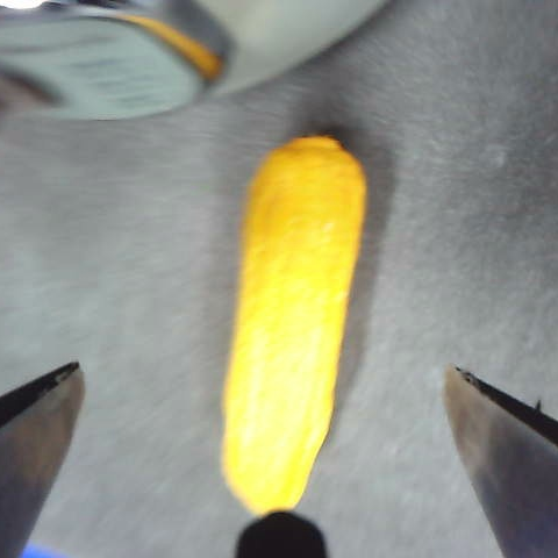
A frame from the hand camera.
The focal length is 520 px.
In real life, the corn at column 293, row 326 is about 0.135 metres long.
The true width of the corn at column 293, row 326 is 0.038 metres.
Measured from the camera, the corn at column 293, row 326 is 0.175 metres away.
